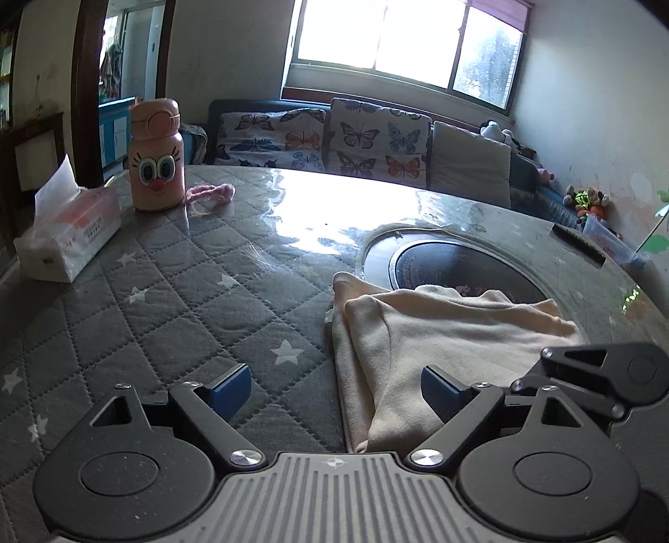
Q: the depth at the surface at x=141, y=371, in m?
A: Approximately 0.185 m
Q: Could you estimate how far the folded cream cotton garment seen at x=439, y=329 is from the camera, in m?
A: Approximately 0.252 m
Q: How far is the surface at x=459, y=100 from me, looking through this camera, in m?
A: Approximately 2.231 m
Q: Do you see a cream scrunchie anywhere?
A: No
